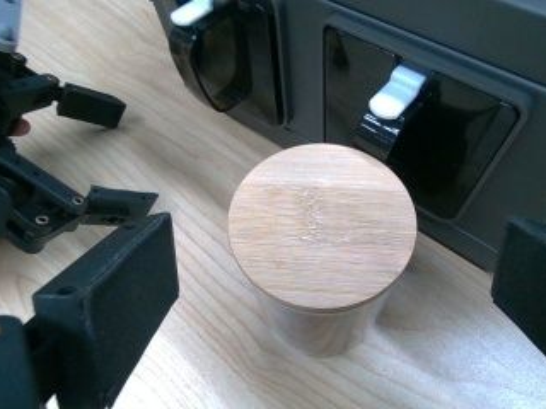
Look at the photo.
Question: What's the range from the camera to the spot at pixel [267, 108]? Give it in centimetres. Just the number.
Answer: 21.3

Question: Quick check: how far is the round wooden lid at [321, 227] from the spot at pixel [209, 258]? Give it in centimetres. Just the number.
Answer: 11.0

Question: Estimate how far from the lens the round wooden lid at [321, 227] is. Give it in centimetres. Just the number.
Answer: 13.0

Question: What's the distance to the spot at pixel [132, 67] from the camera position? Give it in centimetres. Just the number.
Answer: 32.9

